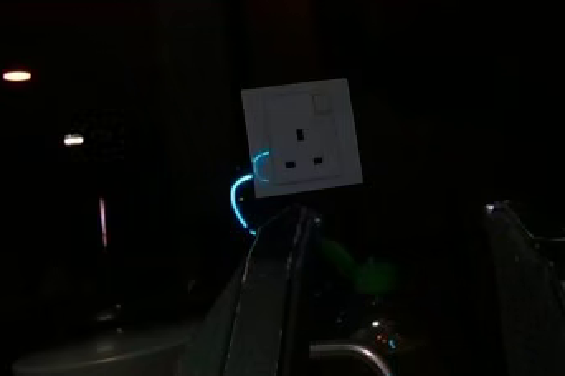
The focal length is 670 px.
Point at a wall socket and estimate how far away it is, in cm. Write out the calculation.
Position in the image: (299, 122)
Edges: (294, 84), (309, 190)
Apparent size = √((309 - 294)² + (190 - 84)²) = 107 px
Real size ≈ 8.4 cm
Depth = focal length × real size / apparent size = 670 × 8.4 / 107 = 52.6 cm
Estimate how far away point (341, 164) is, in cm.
52.0
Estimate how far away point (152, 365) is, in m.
0.352
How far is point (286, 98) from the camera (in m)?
0.521
